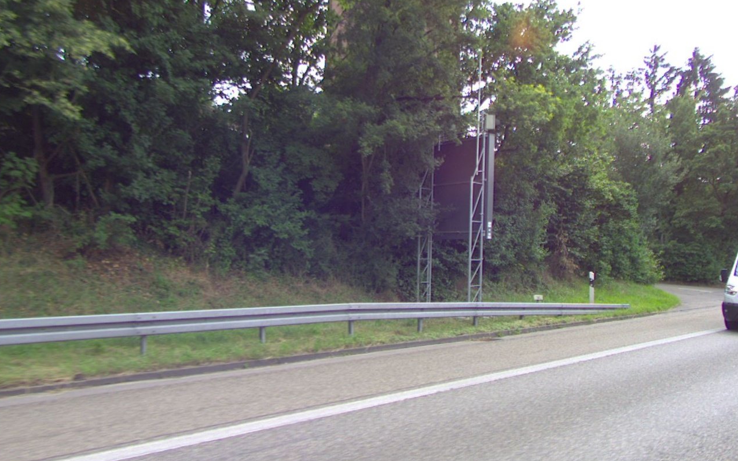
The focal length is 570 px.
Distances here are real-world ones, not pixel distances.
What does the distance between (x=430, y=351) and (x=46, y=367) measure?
606cm

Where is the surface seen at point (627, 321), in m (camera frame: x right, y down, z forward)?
(7.16, 2.46, 16.32)

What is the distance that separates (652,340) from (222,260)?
952 centimetres

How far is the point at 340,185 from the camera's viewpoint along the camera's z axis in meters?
17.6

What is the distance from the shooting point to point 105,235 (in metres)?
11.7

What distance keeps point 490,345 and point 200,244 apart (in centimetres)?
712

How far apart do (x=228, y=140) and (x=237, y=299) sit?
13.4 feet

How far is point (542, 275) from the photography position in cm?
2161

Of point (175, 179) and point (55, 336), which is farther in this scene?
point (175, 179)

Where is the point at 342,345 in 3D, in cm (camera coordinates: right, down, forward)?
(-48, 196, 1012)

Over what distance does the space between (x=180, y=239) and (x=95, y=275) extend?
239 cm

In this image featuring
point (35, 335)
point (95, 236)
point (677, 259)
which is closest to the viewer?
point (35, 335)

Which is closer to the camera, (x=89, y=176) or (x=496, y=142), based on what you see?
(x=89, y=176)

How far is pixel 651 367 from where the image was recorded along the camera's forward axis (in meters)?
8.66

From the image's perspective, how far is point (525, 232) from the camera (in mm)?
20640

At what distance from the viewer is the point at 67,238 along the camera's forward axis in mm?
11589

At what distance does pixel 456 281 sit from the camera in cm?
1823

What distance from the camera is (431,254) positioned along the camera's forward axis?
56.2ft

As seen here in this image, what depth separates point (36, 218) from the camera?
1145cm

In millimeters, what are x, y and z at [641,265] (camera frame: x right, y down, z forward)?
(12310, 1544, 26725)

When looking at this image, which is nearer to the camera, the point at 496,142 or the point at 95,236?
the point at 95,236

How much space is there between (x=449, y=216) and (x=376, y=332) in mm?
6357

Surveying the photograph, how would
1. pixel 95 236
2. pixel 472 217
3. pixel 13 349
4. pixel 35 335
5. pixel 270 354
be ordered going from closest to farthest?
pixel 35 335
pixel 13 349
pixel 270 354
pixel 95 236
pixel 472 217
